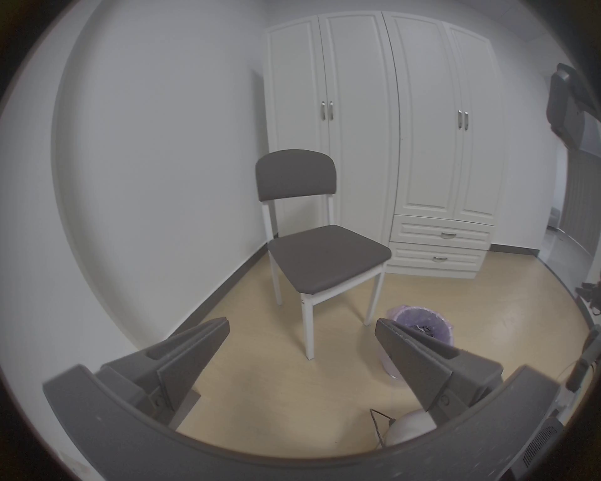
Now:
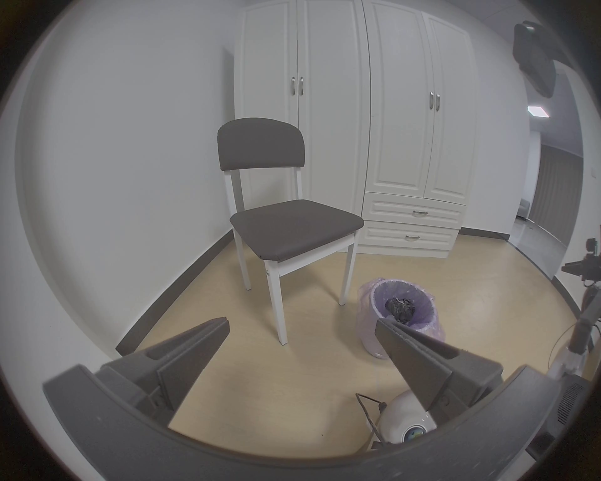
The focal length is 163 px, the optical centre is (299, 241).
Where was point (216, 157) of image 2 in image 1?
[251, 177]
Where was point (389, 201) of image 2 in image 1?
[417, 223]
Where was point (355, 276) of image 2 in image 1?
[381, 298]
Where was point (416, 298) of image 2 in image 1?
[436, 325]
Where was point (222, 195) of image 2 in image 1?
[257, 213]
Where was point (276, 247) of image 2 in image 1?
[312, 282]
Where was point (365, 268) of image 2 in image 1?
[392, 289]
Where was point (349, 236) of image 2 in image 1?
[377, 267]
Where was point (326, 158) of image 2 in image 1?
[356, 182]
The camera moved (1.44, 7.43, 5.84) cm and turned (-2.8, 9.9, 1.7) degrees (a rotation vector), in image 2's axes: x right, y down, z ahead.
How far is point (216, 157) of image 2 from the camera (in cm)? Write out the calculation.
Same point in image 1: (251, 177)
Lens distortion: too large to triangulate
Estimated depth: about 100.3 cm
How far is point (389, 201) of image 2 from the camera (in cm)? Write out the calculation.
Same point in image 1: (417, 223)
Lens distortion: too large to triangulate
Estimated depth: about 90.8 cm
